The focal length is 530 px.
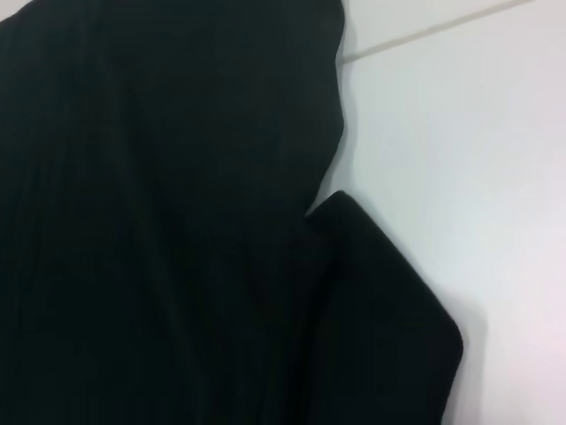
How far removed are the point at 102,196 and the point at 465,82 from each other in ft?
0.818

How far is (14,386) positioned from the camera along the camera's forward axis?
0.324 m

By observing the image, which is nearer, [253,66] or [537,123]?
[537,123]

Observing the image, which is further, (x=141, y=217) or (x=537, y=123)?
(x=141, y=217)

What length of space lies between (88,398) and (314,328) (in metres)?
0.136

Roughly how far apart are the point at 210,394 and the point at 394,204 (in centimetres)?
12.6

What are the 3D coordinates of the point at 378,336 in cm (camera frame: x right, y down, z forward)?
(3.8, 5.2, 22.7)

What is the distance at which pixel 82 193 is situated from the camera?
1.283 ft

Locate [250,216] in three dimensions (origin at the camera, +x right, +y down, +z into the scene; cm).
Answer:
(-2.1, 0.1, 30.0)

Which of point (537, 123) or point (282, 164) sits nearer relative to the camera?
point (537, 123)

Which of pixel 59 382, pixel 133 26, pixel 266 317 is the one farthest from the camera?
pixel 133 26

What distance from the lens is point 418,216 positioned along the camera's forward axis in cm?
25.2

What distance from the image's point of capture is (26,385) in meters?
0.319

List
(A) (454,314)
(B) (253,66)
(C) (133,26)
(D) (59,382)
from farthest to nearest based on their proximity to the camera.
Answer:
(C) (133,26)
(B) (253,66)
(D) (59,382)
(A) (454,314)

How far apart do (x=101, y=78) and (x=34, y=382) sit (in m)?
0.262

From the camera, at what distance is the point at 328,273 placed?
254mm

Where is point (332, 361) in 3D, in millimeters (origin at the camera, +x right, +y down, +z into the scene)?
(19, 63, 231)

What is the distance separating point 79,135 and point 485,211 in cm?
32.8

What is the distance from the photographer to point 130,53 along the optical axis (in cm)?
46.4

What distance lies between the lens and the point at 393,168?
273 millimetres

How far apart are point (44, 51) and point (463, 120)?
1.487ft

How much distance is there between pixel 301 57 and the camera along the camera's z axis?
0.350 metres

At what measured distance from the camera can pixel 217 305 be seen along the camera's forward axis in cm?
27.8
